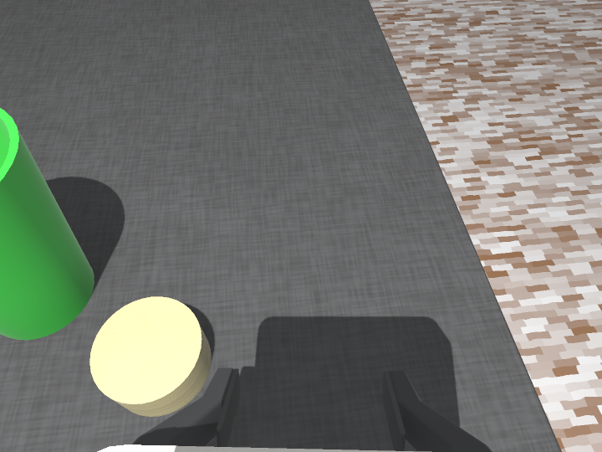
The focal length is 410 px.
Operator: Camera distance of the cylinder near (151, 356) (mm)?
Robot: about 175 mm
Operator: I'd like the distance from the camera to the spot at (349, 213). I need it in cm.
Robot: about 25.3 cm
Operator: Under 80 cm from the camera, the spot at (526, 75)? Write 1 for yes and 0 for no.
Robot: 0
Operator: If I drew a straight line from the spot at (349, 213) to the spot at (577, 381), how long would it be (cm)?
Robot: about 91.3 cm
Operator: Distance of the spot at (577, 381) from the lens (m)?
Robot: about 0.882 m
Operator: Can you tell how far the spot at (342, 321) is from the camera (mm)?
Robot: about 212 mm
